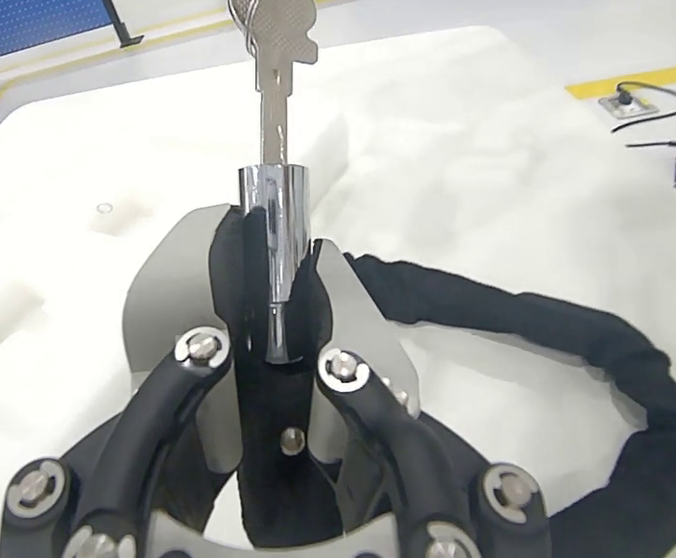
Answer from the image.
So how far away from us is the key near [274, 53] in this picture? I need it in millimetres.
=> ~108 millimetres
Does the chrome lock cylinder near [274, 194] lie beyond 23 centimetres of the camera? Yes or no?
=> no
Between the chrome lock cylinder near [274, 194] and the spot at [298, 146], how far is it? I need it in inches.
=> ~8.0 inches
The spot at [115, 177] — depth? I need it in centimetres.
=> ~31.7 centimetres
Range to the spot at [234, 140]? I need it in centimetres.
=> ~33.4 centimetres
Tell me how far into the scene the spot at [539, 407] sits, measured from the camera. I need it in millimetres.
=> ~209 millimetres
